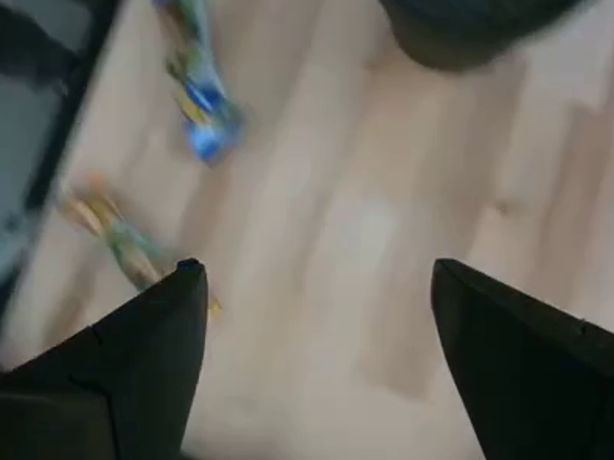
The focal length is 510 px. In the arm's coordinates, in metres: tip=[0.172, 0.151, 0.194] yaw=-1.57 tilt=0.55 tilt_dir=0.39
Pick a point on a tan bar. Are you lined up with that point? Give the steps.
Tan bar: pixel (114, 235)
Going straight down, the gripper lands at: (376, 277)
Error right in the picture ≈ -0.169 m
Error up in the picture ≈ 0.027 m
Picture right, in the arm's axes = (cos(yaw), sin(yaw)) = (cos(-1.57), sin(-1.57)) = (0.001, -1.000)
Picture up, in the arm's axes = (-sin(yaw), cos(yaw)) = (1.000, 0.001)
Move = error right × picture right + error up × picture up = -0.169 × (0.001, -1.000) + 0.027 × (1.000, 0.001) = (0.027, 0.169) m
Target = tip + move = (0.172, 0.151) + (0.027, 0.169) = (0.199, 0.320) m
Distance to move = √(0.027² + 0.169²) = 0.171 m
Lined up (within 0.02 m)? 0.171 ≥ 0.02, so no
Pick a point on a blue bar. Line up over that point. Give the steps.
Blue bar: pixel (190, 64)
Going straight down, the gripper lands at: (376, 277)
Error right in the picture ≈ -0.112 m
Error up in the picture ≈ 0.133 m
Picture right, in the arm's axes = (cos(yaw), sin(yaw)) = (cos(-1.57), sin(-1.57)) = (0.001, -1.000)
Picture up, in the arm's axes = (-sin(yaw), cos(yaw)) = (1.000, 0.001)
Move = error right × picture right + error up × picture up = -0.112 × (0.001, -1.000) + 0.133 × (1.000, 0.001) = (0.133, 0.112) m
Target = tip + move = (0.172, 0.151) + (0.133, 0.112) = (0.305, 0.263) m
Distance to move = √(0.133² + 0.112²) = 0.174 m
Already lined up (within 0.02 m)? 0.174 ≥ 0.02, so no
